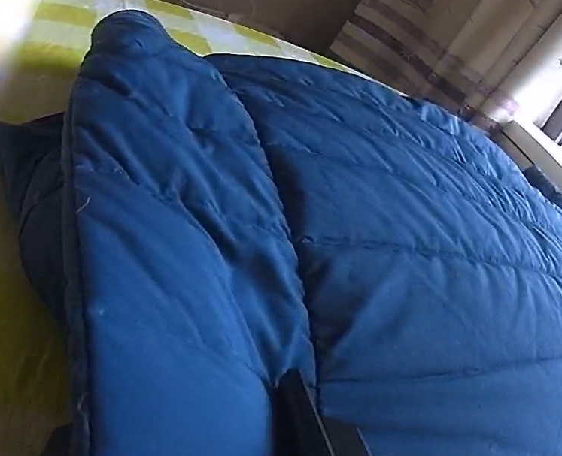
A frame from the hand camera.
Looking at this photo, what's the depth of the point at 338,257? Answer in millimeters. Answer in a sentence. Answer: From the viewpoint of this photo, the point at 338,257 is 157 mm away.
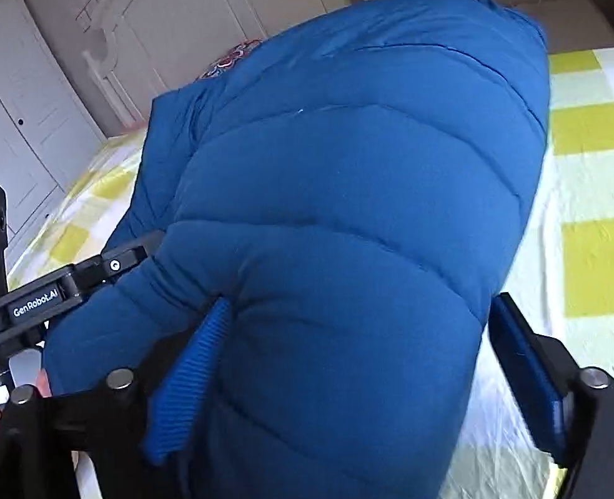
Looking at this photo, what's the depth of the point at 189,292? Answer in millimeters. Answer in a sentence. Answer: From the viewpoint of this photo, the point at 189,292 is 128 mm away.
